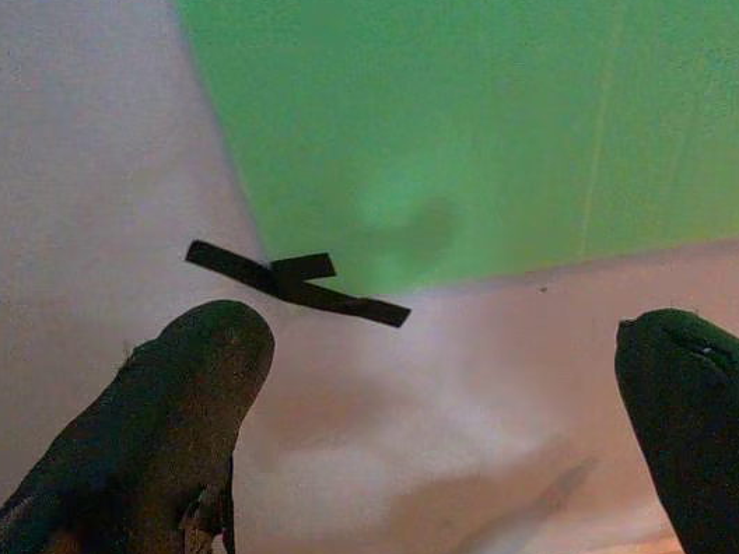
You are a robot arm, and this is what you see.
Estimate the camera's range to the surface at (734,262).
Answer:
32 cm.
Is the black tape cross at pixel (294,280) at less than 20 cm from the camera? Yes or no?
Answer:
No.
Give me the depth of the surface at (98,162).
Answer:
25 cm.
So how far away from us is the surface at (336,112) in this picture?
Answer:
24 cm.
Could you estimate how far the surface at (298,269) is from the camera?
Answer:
30 cm.
